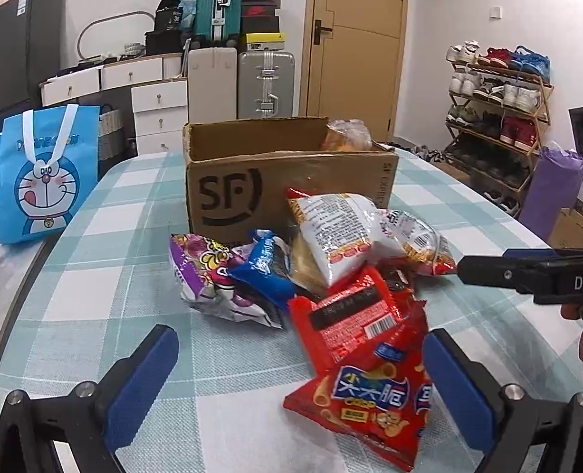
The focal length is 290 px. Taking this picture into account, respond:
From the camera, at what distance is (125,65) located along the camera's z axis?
1419 millimetres

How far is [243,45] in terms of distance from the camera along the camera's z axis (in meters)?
1.71

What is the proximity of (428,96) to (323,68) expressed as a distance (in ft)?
3.15

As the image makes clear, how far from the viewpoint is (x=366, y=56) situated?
2247 mm

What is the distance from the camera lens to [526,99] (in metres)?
1.10

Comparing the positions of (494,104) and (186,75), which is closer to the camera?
(494,104)

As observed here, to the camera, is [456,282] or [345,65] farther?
[345,65]

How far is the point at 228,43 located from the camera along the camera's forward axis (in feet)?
5.35

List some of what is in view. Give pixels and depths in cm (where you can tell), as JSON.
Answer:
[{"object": "checked tablecloth", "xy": [118, 279], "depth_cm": 27.1}, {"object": "purple roll", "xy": [550, 192]}, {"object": "open SF cardboard box", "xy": [260, 179], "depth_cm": 26.4}, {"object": "blue cartoon tote", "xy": [42, 174]}, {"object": "blue label", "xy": [360, 387], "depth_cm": 14.0}, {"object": "shoe rack", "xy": [498, 112], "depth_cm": 144.3}]

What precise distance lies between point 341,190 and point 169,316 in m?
0.21

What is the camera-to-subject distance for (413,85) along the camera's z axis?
2322 millimetres

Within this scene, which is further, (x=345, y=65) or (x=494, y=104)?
(x=345, y=65)

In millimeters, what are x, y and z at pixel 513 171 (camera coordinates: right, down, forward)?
(1363, -411, 1397)

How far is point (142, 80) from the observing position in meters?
1.52

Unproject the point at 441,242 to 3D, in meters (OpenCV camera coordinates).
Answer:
(0.154, 0.005, 0.273)

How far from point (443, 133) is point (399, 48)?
3.219 ft

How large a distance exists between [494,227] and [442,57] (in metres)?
2.29

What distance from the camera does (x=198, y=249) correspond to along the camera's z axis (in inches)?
9.59
